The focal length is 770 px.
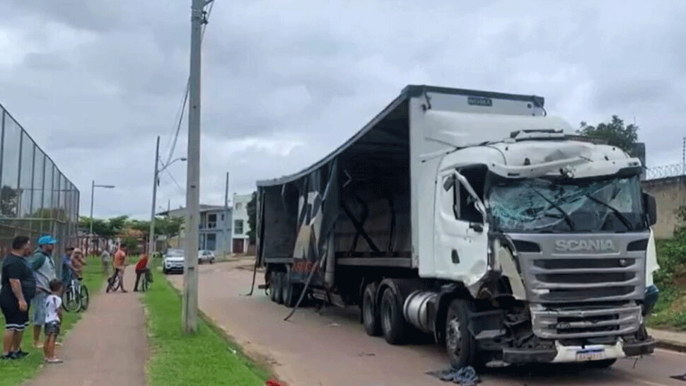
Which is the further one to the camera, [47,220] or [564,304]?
[47,220]

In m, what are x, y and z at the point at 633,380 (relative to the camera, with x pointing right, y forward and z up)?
(3.60, 9.59, -2.33)

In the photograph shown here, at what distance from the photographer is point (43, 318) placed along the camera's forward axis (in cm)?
1077

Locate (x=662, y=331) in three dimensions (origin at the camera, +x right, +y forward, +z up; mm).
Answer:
(5956, 14445, -2592)

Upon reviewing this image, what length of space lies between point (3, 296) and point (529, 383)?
6.77 meters

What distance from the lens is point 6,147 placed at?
15.0 meters

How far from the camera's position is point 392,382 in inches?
380

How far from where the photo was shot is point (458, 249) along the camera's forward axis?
33.1ft

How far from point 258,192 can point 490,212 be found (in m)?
12.9

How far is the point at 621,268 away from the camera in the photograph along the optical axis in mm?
9266

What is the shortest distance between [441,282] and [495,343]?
2101 mm

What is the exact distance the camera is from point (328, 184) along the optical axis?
15641 millimetres

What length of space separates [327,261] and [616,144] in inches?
262

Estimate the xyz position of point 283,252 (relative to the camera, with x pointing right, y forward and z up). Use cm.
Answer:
(-162, 2122, -162)

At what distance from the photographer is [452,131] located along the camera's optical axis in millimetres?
11211

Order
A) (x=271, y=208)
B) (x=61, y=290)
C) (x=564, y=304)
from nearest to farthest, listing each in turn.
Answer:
(x=564, y=304), (x=61, y=290), (x=271, y=208)

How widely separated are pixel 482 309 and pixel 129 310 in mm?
11042

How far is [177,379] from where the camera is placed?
847cm

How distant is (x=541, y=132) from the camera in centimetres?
1046

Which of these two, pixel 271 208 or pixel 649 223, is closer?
pixel 649 223

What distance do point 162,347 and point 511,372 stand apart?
5.08 m

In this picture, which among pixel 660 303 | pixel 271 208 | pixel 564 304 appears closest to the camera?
pixel 564 304
